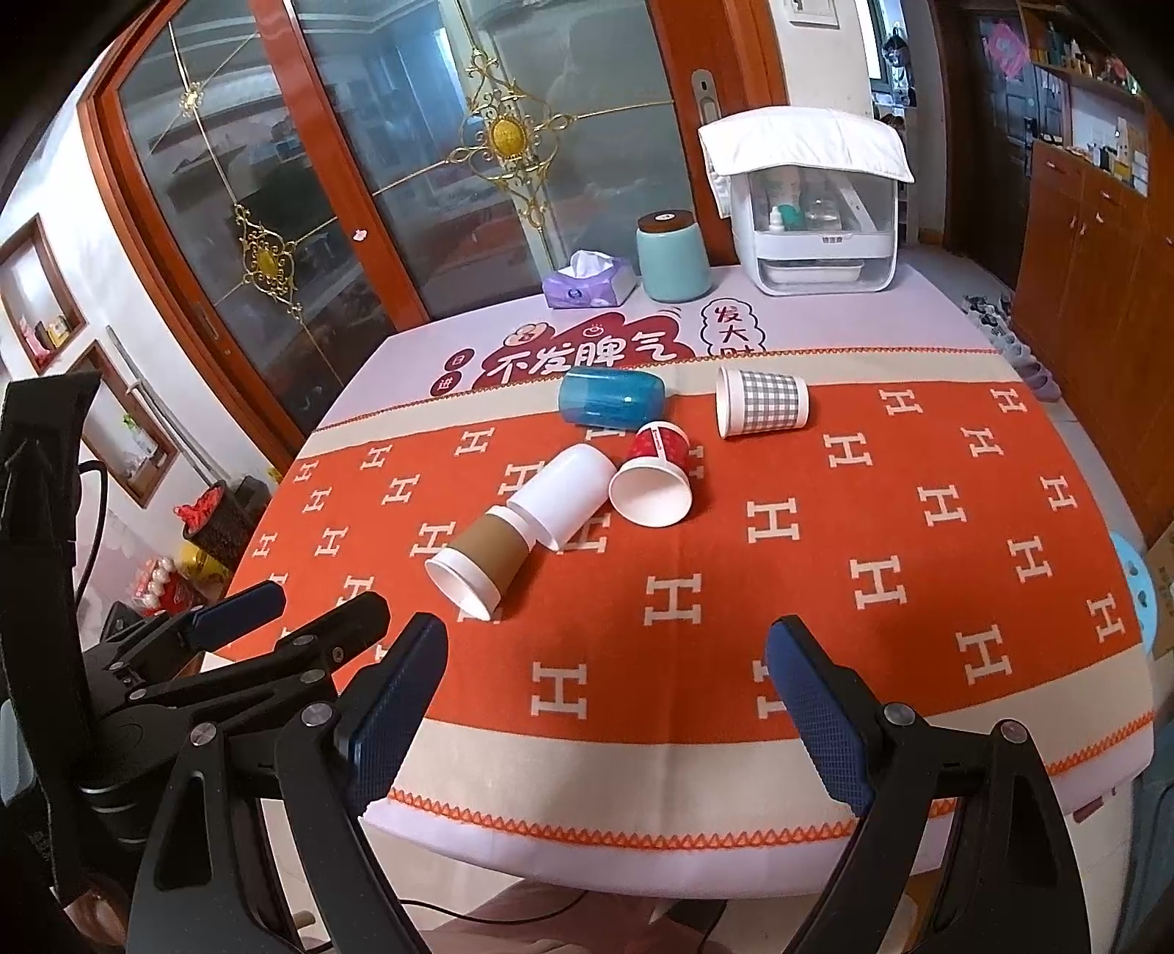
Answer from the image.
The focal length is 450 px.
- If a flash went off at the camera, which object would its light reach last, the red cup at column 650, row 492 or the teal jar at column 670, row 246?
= the teal jar
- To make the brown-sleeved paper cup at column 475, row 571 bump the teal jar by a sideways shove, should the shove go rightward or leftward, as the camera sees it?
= rightward
